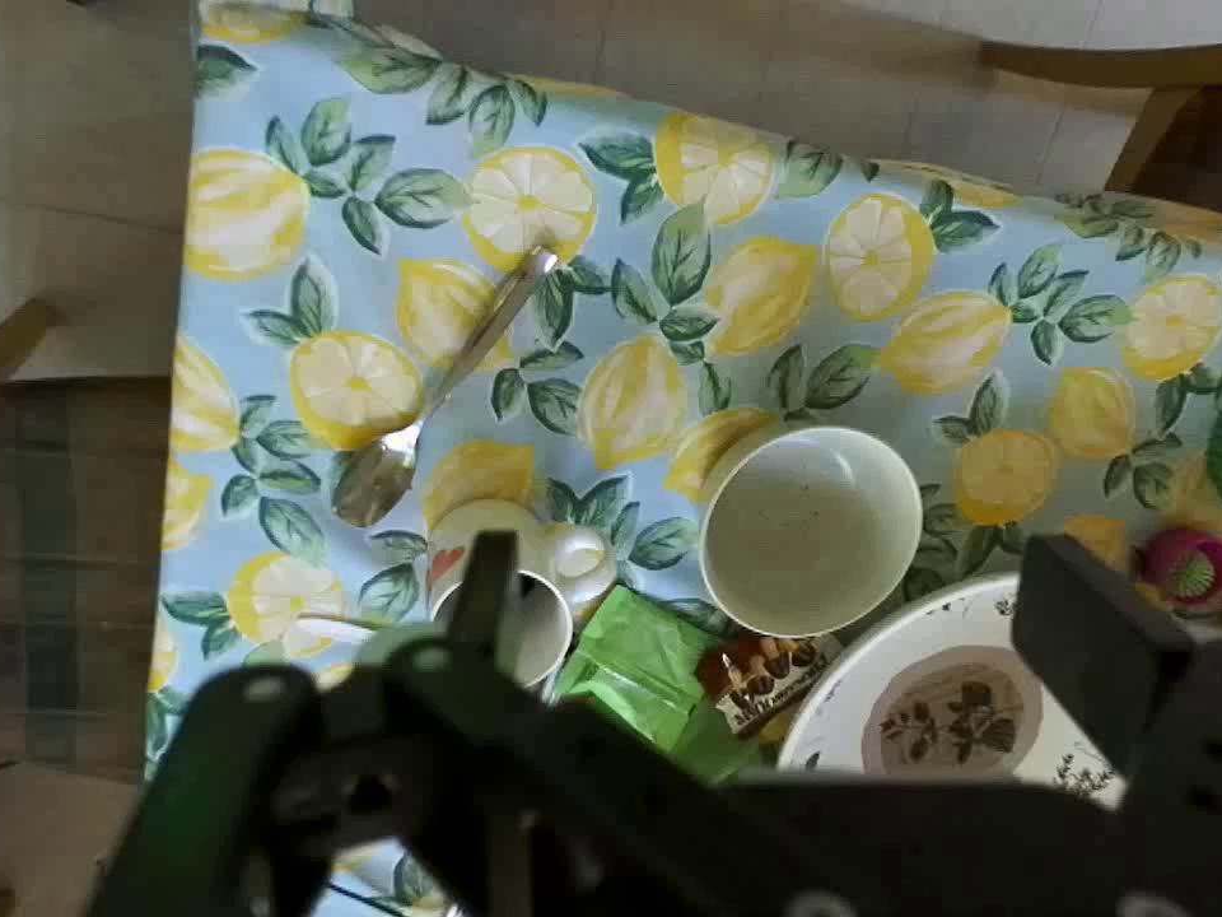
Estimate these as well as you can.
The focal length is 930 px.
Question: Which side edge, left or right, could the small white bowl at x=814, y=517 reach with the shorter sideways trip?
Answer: right

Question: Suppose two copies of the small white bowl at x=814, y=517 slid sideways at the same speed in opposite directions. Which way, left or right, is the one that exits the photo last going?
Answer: left

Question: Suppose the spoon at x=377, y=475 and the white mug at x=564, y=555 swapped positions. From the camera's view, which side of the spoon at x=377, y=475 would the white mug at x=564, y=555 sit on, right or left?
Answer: left

